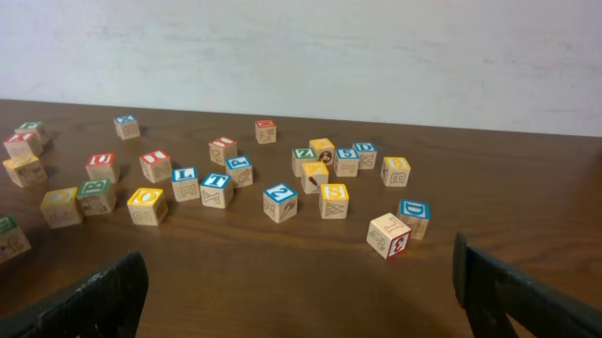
Shifting the gripper to the camera's left: is that moving closer to the yellow-faced cube @ column 396, row 165? -> no
Which way, right or left, would I slide the gripper in a photo edit to move it toward the wooden cube @ column 388, row 238? -> right
On a round trip from its current spot to the wooden cube @ column 388, row 238 and back, does the gripper's return leg head left in the camera view? -> yes
